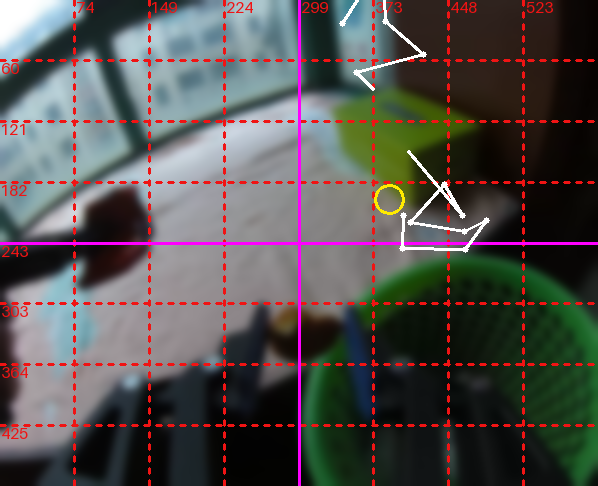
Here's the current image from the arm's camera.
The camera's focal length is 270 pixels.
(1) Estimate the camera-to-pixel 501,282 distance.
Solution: 8.5 in
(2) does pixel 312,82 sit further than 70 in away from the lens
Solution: no
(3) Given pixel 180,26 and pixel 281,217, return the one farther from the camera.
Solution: pixel 180,26
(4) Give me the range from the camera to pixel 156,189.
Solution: 20.3 in
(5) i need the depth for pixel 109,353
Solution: 10.1 in
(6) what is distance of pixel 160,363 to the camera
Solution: 9.6 in
